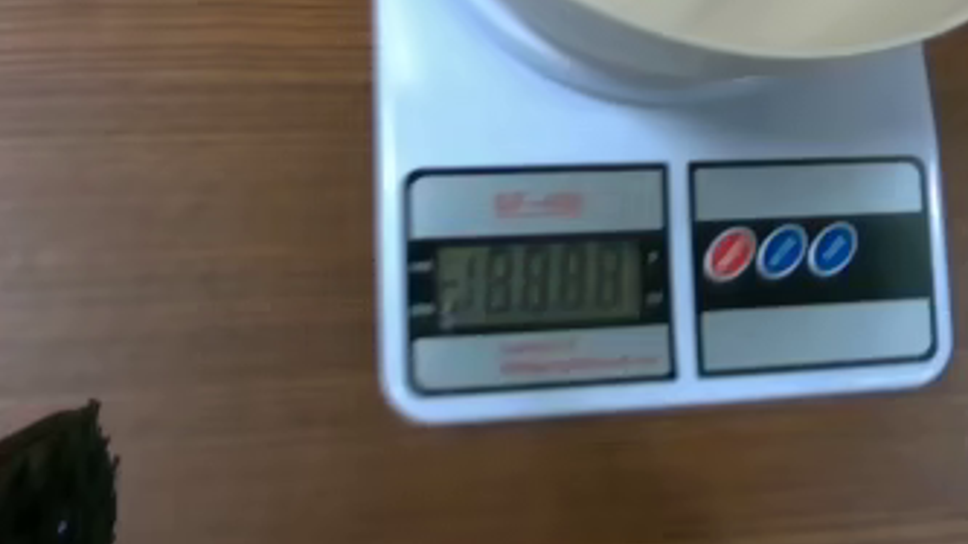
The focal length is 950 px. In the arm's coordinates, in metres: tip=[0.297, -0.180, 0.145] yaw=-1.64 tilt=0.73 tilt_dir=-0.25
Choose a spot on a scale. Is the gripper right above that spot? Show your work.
Scale: at (664, 242)
Where the gripper would land: (474, 424)
Offset right in the image ≈ 0.046 m
Offset up in the image ≈ 0.044 m
Image right, in the arm's axes = (cos(yaw), sin(yaw)) = (cos(-1.64), sin(-1.64)) = (-0.069, -0.998)
Image up, in the arm's axes = (-sin(yaw), cos(yaw)) = (0.998, -0.069)
Move = offset right × image right + offset up × image up = 0.046 × (-0.069, -0.998) + 0.044 × (0.998, -0.069) = (0.041, -0.049) m
Goal = tip + move = (0.297, -0.180) + (0.041, -0.049) = (0.338, -0.229) m
Length of the move = √(0.041² + (-0.049)²) = 0.064 m
Lined up (within 0.02 m)? 0.064 ≥ 0.02, so no
